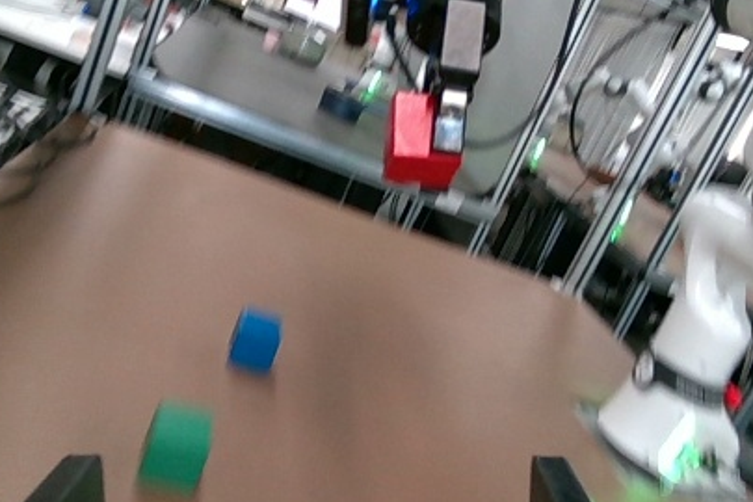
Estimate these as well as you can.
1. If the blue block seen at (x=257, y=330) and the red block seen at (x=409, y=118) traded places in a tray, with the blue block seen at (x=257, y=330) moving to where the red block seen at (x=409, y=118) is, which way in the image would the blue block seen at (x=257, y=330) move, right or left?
Right.
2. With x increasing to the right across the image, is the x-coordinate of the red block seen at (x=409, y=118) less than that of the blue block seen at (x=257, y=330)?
No.
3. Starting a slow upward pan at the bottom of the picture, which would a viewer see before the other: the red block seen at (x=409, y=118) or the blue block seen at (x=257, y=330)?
The blue block.
